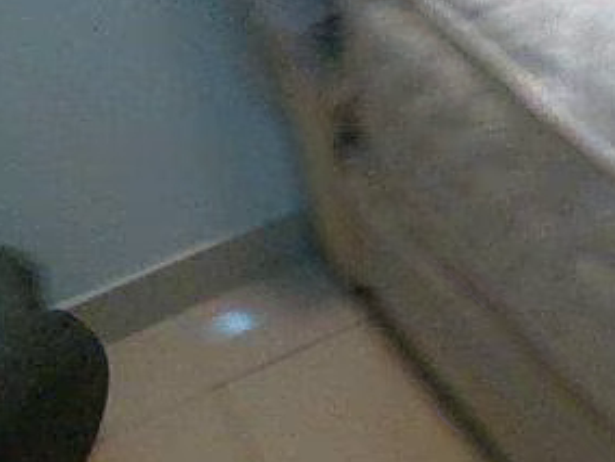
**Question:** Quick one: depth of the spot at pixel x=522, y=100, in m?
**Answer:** 0.655 metres.

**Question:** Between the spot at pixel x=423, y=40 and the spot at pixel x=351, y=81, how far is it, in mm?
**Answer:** 194 millimetres.

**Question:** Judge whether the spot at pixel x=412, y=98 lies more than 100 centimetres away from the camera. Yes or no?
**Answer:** No.

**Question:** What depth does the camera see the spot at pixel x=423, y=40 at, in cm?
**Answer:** 76.4 centimetres.

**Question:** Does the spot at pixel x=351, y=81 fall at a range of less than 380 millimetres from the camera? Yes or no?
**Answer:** No.

